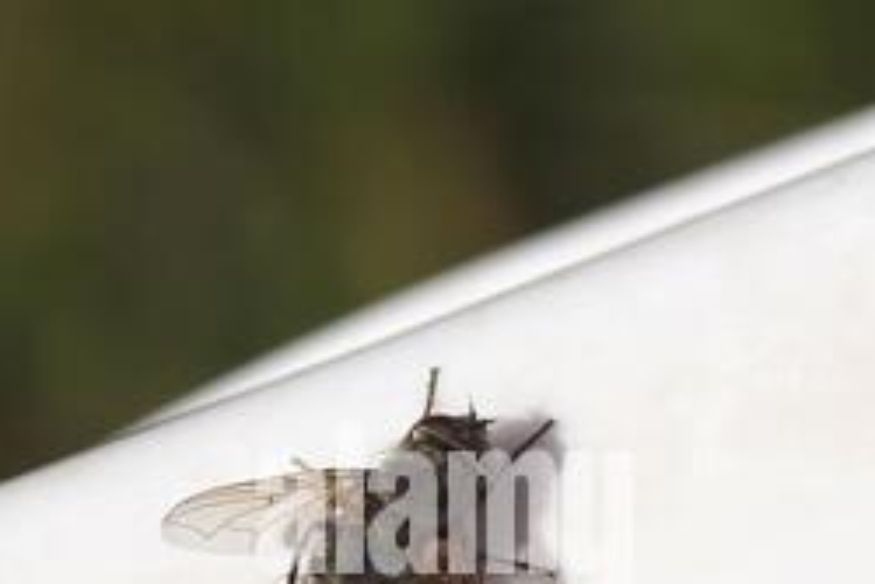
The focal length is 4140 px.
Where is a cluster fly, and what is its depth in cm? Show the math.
Location: (362, 561)
Opposite edges: (183, 501), (537, 568)
Apparent size = √((537 - 183)² + (568 - 501)²) = 360 px
Real size ≈ 1.2 cm
Depth = focal length × real size / apparent size = 4140 × 1.2 / 360 = 13.8 cm
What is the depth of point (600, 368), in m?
0.130
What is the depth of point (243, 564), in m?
0.129
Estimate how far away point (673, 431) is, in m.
0.128
